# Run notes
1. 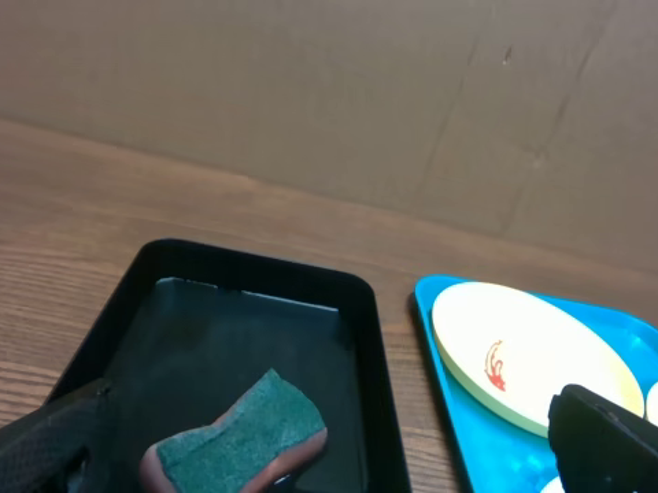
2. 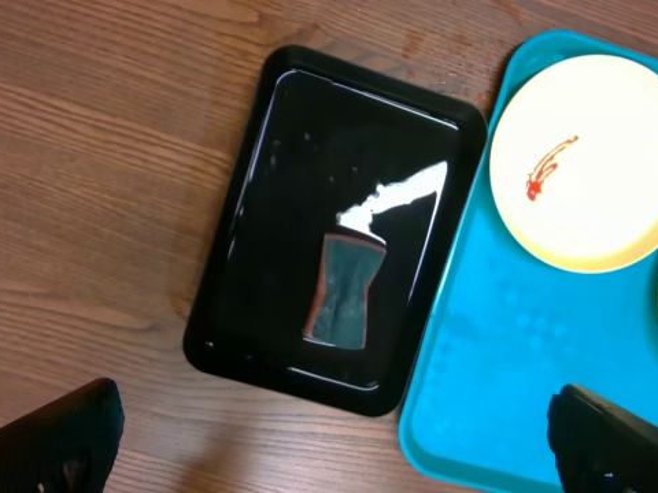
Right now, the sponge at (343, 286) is 30 centimeters from the gripper tips.
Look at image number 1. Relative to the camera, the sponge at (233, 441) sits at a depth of 24 centimeters.
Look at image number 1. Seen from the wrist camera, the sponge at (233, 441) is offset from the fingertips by 5 centimeters to the left.
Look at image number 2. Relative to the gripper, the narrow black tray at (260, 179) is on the left.
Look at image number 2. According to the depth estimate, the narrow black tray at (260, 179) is 38 centimeters from the camera.
